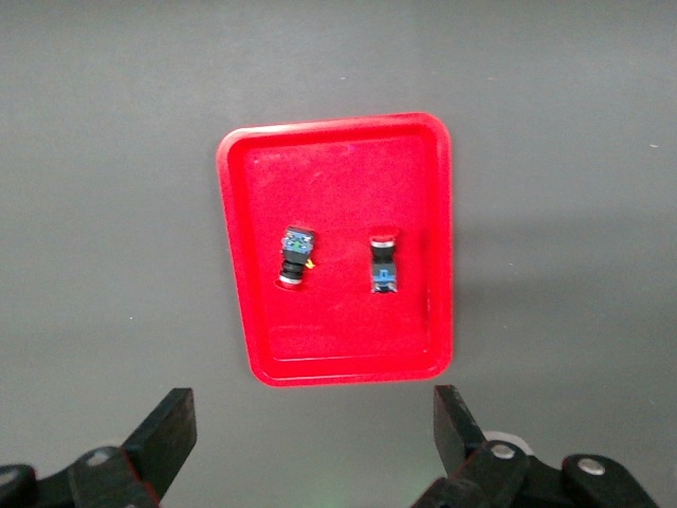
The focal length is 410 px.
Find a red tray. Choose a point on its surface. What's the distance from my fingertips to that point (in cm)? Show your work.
Where the fingertips would meet: pixel (316, 413), depth ≈ 16.4 cm
Red tray: pixel (344, 179), depth ≈ 49.9 cm
Forward = object depth - fingertip depth = 49.9 - 16.4 = 33.5 cm
Right of the fingertips ≈ 1.3 cm
Down from the fingertips ≈ -15.8 cm
Straight-line distance = sqrt(forward^2 + right^2 + down^2) = sqrt(33.5^2 + 1.3^2 + (-15.8)^2) = 37.1 cm
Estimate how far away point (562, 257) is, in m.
0.52
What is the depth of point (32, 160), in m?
0.50
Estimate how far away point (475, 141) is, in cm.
48.1
